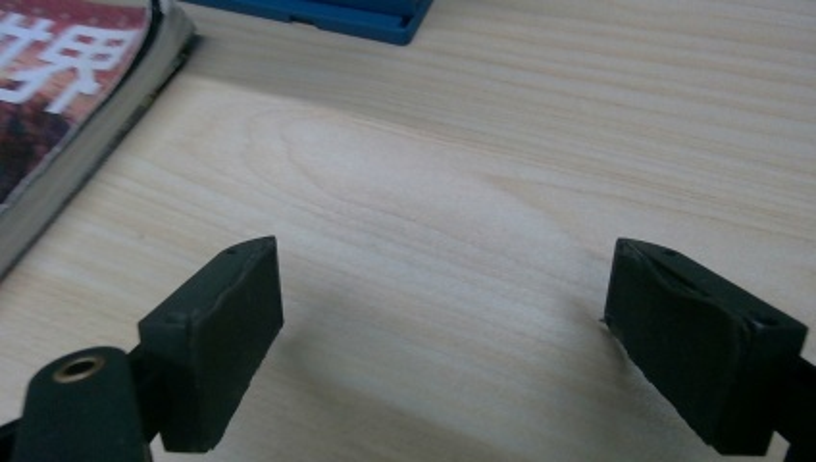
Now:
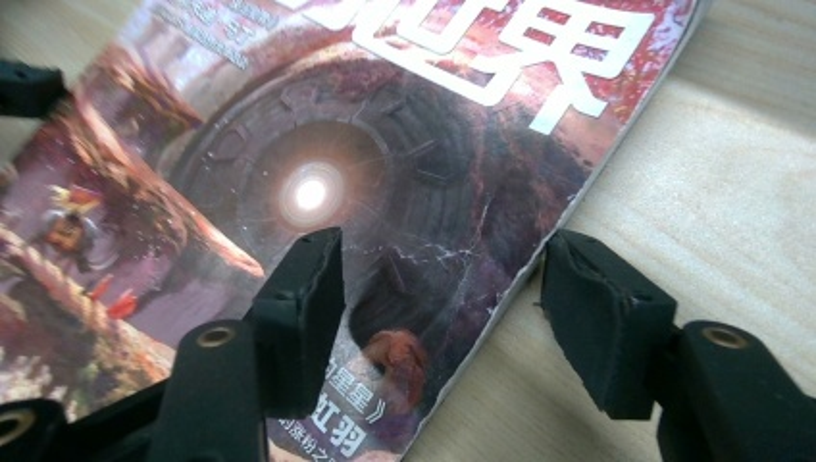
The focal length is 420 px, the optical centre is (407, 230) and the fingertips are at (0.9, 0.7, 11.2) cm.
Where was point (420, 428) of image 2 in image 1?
out of view
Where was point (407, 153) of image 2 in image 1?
out of view
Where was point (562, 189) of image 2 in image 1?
[52, 144]
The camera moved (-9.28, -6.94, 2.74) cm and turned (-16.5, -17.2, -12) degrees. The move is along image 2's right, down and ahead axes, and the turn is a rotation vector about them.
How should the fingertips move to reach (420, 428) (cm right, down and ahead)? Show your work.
In image 1: out of view, so can't triangulate
Depth by eye ≈ 10.3 cm
Right of the camera = (x - centre x) × depth / focal length = (420 - 407) × 10.3 / 420 = 0.3 cm
Down from the camera = (y - centre y) × depth / focal length = (428 - 230) × 10.3 / 420 = 4.9 cm
From the fingertips = (right, down, depth) - fingertips = (0.3, 4.9, 10.3) - (0.9, 0.7, 11.2) = (-0.6, 4.2, -0.9) cm
Between the fingers? no
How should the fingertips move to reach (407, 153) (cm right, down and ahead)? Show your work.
In image 1: out of view, so can't triangulate
Depth by eye ≈ 12.2 cm
Right of the camera = (x - centre x) × depth / focal length = (407 - 407) × 12.2 / 420 = 0.0 cm
Down from the camera = (y - centre y) × depth / focal length = (153 - 230) × 12.2 / 420 = -2.2 cm
From the fingertips = (right, down, depth) - fingertips = (0.0, -2.2, 12.2) - (0.9, 0.7, 11.2) = (-0.9, -2.9, 1.0) cm
Between the fingers? no
